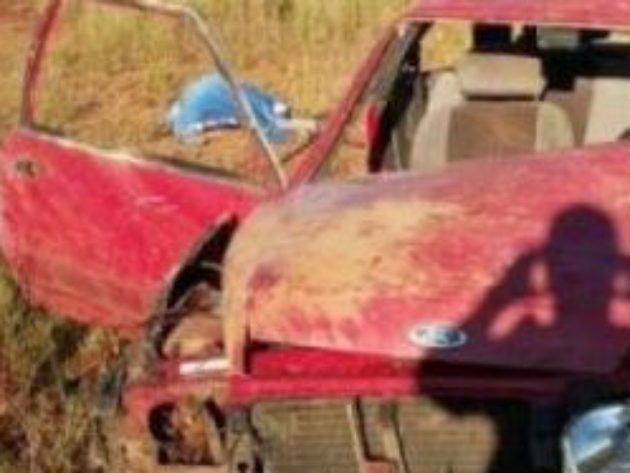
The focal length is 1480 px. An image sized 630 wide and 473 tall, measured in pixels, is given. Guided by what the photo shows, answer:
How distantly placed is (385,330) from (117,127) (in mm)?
7879

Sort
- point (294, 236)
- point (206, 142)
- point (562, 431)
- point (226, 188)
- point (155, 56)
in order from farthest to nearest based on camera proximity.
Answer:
point (155, 56) → point (206, 142) → point (226, 188) → point (294, 236) → point (562, 431)

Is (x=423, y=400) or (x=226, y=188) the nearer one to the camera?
(x=423, y=400)

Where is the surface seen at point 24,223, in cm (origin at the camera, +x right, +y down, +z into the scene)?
(-95, -4, 511)

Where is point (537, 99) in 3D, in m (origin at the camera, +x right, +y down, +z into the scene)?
(0.73, -0.45, 4.80)

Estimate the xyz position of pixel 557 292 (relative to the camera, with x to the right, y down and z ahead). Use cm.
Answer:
(53, 12, 320)

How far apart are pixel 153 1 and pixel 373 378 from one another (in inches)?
59.3

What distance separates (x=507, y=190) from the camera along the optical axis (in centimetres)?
368

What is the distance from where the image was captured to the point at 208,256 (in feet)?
14.3

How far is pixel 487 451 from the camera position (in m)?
3.26

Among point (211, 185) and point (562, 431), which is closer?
point (562, 431)

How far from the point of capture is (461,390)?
10.4ft

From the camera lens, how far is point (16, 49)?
14568 millimetres

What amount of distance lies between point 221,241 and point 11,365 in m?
1.04

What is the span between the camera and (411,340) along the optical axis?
10.3ft

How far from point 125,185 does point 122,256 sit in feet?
0.78

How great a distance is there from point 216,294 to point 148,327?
0.32m

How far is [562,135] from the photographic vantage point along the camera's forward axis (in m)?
4.83

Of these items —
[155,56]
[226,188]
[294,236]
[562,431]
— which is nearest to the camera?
[562,431]

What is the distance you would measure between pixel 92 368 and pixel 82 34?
869 cm

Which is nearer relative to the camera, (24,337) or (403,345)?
(403,345)

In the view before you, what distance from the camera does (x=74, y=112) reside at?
37.1 ft

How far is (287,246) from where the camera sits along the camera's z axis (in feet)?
11.7
